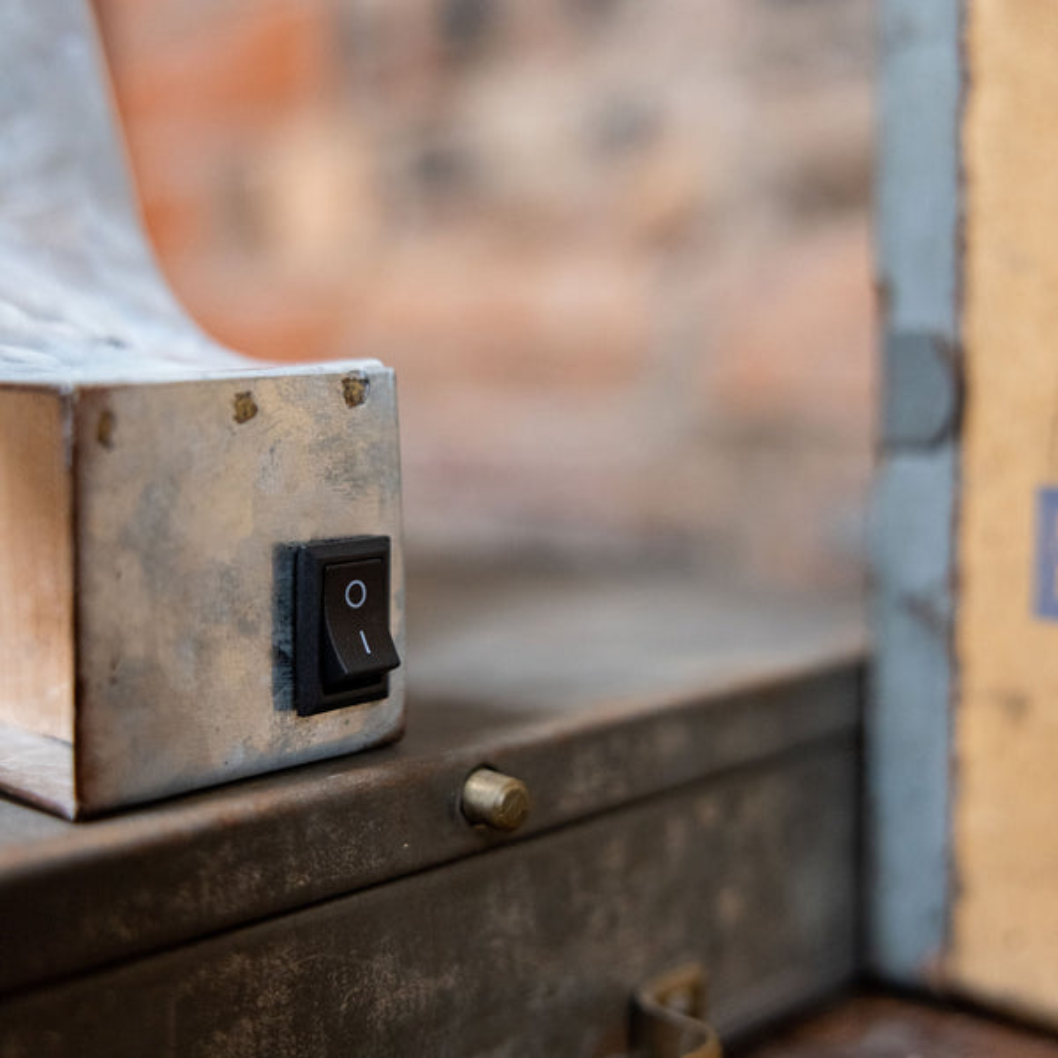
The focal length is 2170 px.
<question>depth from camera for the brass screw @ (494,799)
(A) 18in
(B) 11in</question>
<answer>(B)</answer>
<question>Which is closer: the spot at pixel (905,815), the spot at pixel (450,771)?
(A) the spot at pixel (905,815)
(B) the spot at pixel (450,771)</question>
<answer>(B)</answer>
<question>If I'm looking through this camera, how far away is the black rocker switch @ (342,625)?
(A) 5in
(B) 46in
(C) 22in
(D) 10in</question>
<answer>(D)</answer>
